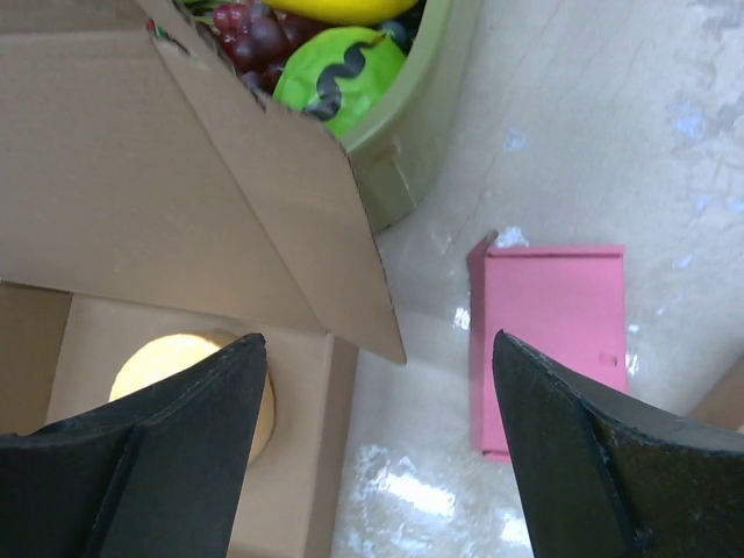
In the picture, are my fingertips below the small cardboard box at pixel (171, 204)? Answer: yes
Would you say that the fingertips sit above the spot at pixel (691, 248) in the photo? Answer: no
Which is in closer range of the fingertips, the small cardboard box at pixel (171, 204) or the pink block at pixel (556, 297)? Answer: the small cardboard box
